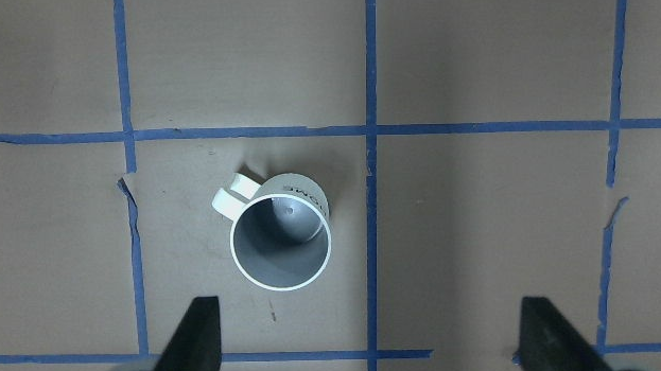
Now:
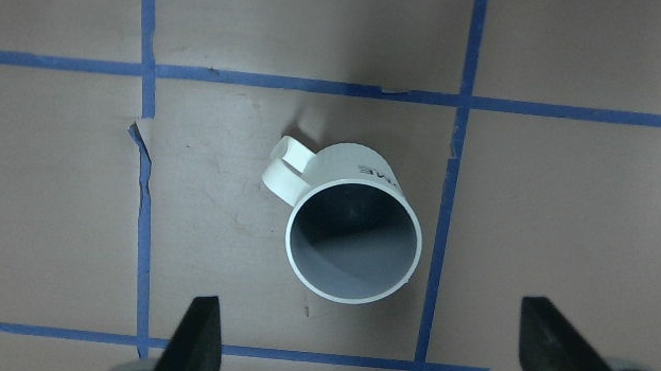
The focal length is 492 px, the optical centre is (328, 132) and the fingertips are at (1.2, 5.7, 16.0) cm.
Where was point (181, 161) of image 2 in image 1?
[160, 203]
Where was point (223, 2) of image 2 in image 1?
[179, 78]
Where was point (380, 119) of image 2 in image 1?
[308, 151]
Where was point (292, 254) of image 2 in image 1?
[238, 260]
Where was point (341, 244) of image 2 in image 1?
[281, 250]
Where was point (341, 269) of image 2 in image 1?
[282, 269]
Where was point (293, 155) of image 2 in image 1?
[241, 186]
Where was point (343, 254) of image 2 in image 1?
[283, 258]
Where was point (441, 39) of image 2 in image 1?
[346, 85]
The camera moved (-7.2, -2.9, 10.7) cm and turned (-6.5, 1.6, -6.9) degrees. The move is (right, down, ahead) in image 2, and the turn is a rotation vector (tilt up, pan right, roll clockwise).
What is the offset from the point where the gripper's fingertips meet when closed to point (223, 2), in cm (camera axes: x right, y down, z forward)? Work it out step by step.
In image 1: (179, 78)
Lens distortion: small
Without the rotation = (179, 78) rotated by (6.5, -1.6, 6.9) degrees = (172, 1)
Disparity in x = 172 - 223 = -51 px
Pixels from centre = 172 - 328 = -156 px
Depth = (focal length * move right - pixels from centre * move ahead) / disparity = (492 * (-7.2) - (-156) * 10.7) / (-51) = (-3542.4 - (-1669.2)) / (-51) = -1873.2 / (-51) = 36.7 cm
Right of the camera = (x - centre x) * depth / focal length = (223 - 328) * 36.7 / 492 = -7.8 cm
Down from the camera = (y - centre y) * depth / focal length = (2 - 132) * 36.7 / 492 = -9.7 cm
From the fingertips = (right, down, depth) - fingertips = (-7.8, -9.7, 36.7) - (1.2, 5.7, 16.0) = (-9.0, -15.4, 20.7) cm
Would the fingertips close on that exact spot? no
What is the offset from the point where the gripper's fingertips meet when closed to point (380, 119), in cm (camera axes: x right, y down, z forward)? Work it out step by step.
In image 1: (308, 151)
Lens distortion: small
Without the rotation = (308, 151) rotated by (6.5, -1.6, 6.9) degrees = (295, 92)
Disparity in x = 295 - 380 = -85 px
Pixels from centre = 295 - 328 = -33 px
Depth = (focal length * move right - pixels from centre * move ahead) / disparity = (492 * (-7.2) - (-33) * 10.7) / (-85) = (-3542.4 - (-353.1)) / (-85) = -3189.3 / (-85) = 37.5 cm
Right of the camera = (x - centre x) * depth / focal length = (380 - 328) * 37.5 / 492 = 4.0 cm
Down from the camera = (y - centre y) * depth / focal length = (119 - 132) * 37.5 / 492 = -1.0 cm
From the fingertips = (right, down, depth) - fingertips = (4.0, -1.0, 37.5) - (1.2, 5.7, 16.0) = (2.8, -6.7, 21.5) cm
Would the fingertips close on that exact spot? no
